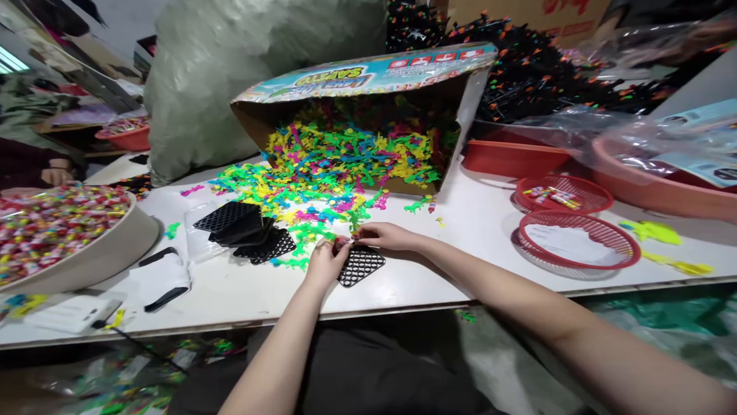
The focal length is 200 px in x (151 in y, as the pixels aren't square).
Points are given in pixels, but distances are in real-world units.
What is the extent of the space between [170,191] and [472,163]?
3.203ft

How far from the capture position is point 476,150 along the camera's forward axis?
55.6 centimetres

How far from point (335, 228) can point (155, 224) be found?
0.504 metres

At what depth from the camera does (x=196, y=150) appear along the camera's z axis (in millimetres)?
575

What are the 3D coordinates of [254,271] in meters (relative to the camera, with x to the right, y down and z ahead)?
(-0.226, 0.169, 0.357)

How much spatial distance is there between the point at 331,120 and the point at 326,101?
8.9cm

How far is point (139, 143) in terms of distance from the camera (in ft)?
3.010

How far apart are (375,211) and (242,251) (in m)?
0.312

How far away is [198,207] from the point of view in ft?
1.688

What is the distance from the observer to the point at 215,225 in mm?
317

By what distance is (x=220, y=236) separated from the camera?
305 mm

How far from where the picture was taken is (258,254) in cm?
36.1

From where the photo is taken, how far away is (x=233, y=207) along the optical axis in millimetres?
361

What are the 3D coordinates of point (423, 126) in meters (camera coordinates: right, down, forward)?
(0.129, -0.261, 0.525)

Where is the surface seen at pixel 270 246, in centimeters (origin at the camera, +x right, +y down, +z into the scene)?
(-20.3, 10.7, 38.3)

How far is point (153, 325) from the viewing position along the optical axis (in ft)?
0.935

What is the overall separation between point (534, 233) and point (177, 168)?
1024mm
